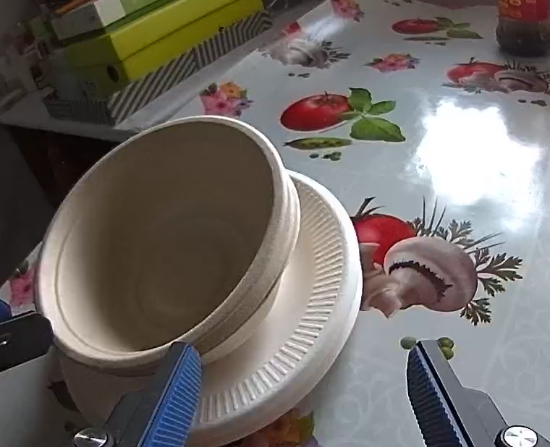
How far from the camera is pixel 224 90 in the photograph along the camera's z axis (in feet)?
1.484

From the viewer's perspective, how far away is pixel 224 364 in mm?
195

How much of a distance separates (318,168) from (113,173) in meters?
0.155

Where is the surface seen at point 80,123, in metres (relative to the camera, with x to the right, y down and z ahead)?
(-0.278, -0.143, 0.583)

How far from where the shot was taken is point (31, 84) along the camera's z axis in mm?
874

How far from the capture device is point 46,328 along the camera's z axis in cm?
16.4

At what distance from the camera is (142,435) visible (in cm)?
7.9

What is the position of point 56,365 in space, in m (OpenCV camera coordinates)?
(-0.140, 0.089, 0.248)

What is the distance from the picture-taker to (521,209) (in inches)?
9.52

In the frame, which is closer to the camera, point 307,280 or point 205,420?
point 205,420

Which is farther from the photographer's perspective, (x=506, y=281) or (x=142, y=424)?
(x=506, y=281)

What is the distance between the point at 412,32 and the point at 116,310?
489mm

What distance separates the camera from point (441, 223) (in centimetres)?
25.2

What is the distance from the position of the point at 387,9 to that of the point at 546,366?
568 millimetres

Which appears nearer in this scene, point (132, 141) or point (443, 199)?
point (132, 141)

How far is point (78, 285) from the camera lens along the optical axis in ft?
0.680

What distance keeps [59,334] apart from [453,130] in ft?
0.982

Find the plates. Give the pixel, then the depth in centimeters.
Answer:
[302, 323], 20.0 centimeters
